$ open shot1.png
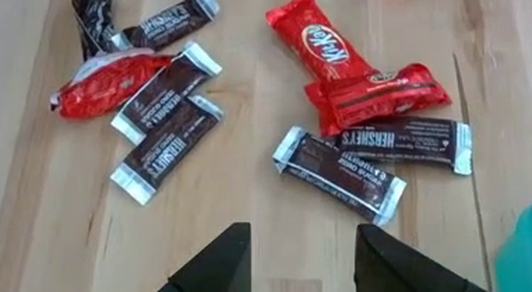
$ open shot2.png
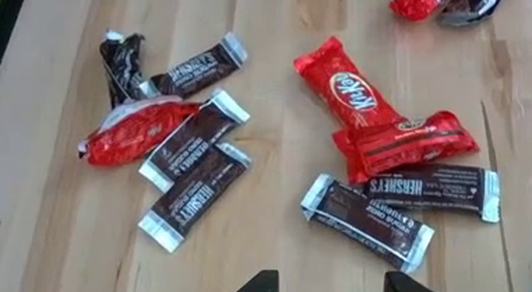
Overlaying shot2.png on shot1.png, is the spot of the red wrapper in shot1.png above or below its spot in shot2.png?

Above.

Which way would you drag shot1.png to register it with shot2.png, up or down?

Down.

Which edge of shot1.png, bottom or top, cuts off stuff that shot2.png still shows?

Top.

